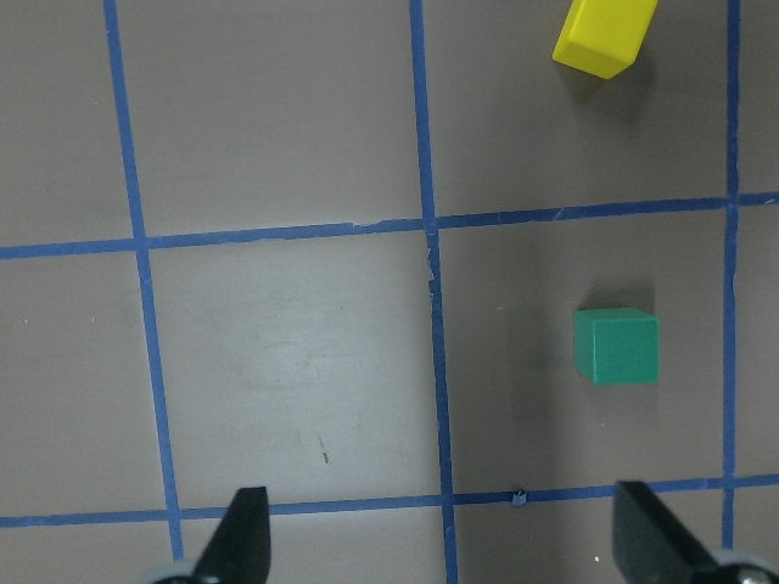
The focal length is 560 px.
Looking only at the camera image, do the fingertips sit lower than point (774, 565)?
no

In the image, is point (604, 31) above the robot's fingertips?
yes

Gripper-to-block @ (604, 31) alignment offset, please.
0.131 m right; 0.212 m up

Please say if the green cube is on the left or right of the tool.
right

